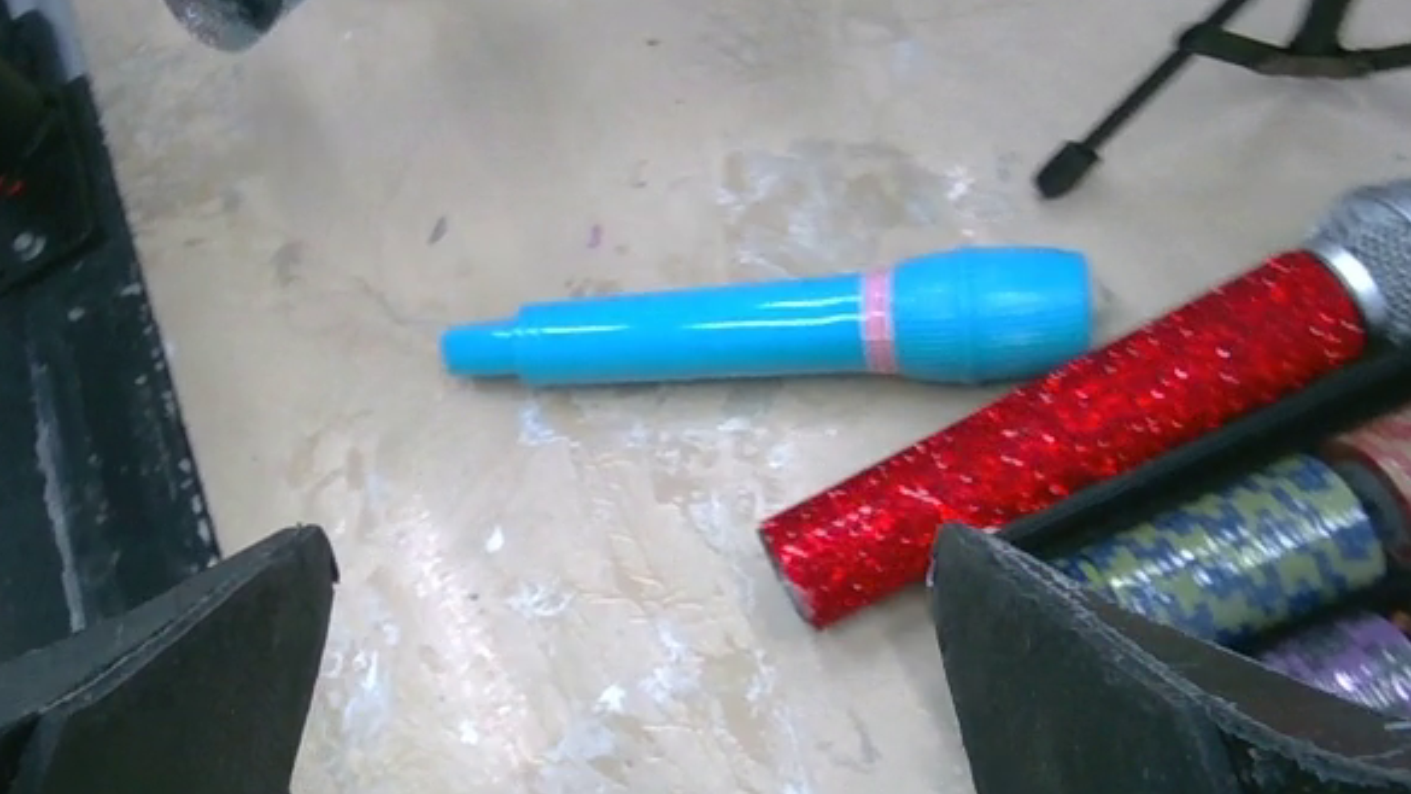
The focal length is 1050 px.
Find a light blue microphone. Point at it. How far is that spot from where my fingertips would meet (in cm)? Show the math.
Where the fingertips would meet: at (620, 608), depth ≈ 14.8 cm
Light blue microphone: at (965, 317), depth ≈ 33.1 cm
Ahead = object depth - fingertip depth = 33.1 - 14.8 = 18.3 cm
Right of the fingertips ≈ 10.7 cm
Down from the fingertips ≈ -5.9 cm
Straight-line distance = √(ahead² + right² + down²) = √(18.3² + 10.7² + (-5.9)²) = 22.0 cm
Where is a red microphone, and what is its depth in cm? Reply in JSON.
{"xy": [1392, 273], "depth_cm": 29.5}
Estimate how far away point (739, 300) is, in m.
0.37
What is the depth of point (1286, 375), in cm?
30.3
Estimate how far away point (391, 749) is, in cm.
37.3
